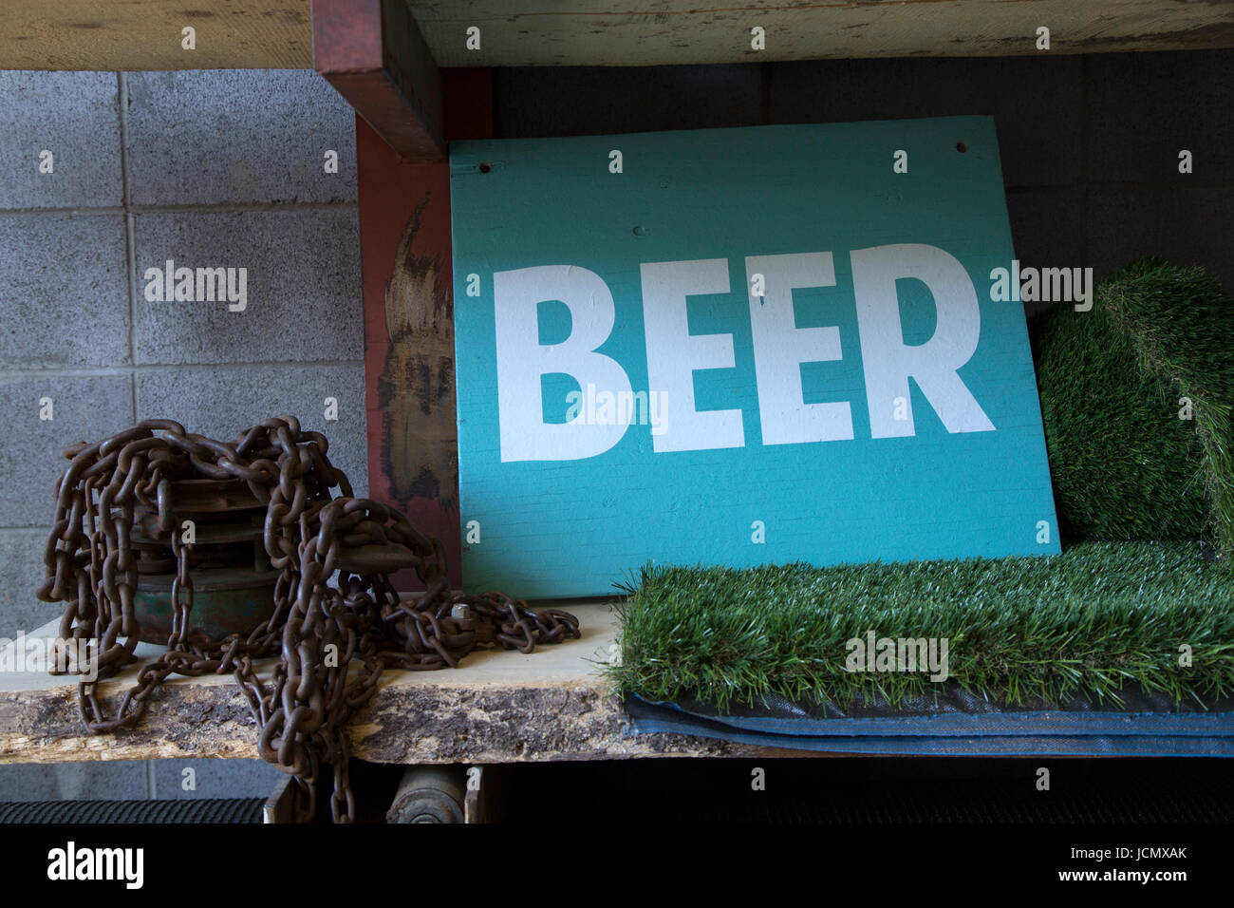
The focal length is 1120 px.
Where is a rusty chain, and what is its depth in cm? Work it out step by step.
Location: (300, 591)
Endpoints: (56, 520), (578, 635)
Apparent size = sqrt((578 - 56)**2 + (635 - 520)**2) = 535 px
Physical size ~ 46.3 cm
Distance = focal length * physical size / apparent size = 1120 * 46.3 / 535 = 96.9 cm
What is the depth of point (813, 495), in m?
1.208
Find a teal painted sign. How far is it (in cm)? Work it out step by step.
Location: (737, 354)
Endpoints: (460, 354), (1028, 349)
Apparent size = sqrt((1028 - 460)**2 + (354 - 349)**2) = 568 px
Physical size ~ 62.7 cm
Distance = focal length * physical size / apparent size = 1120 * 62.7 / 568 = 123.6 cm
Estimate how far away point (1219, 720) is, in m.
0.926
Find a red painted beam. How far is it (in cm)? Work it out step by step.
Location: (415, 321)
Endpoints: (411, 588), (444, 73)
Apparent size = sqrt((444 - 411)**2 + (588 - 73)**2) = 516 px
Physical size ~ 60.1 cm
Distance = focal length * physical size / apparent size = 1120 * 60.1 / 516 = 130.4 cm
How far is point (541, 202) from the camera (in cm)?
125.5
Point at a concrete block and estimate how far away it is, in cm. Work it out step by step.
Location: (950, 93)
Endpoints: (770, 78), (1081, 120)
Apparent size = sqrt((1081 - 770)**2 + (120 - 78)**2) = 314 px
Physical size ~ 38.5 cm
Distance = focal length * physical size / apparent size = 1120 * 38.5 / 314 = 137.3 cm
